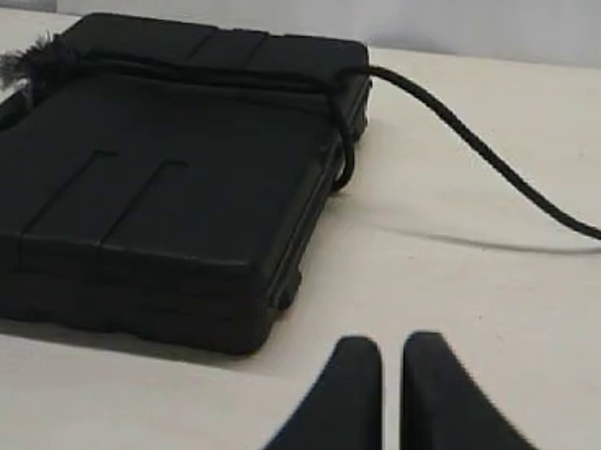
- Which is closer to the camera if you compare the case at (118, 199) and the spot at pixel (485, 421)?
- the spot at pixel (485, 421)
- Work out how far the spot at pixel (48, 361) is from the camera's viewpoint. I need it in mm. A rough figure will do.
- about 385 mm
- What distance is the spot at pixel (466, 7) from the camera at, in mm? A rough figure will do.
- about 683 mm
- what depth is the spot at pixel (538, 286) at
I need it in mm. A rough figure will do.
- about 431 mm
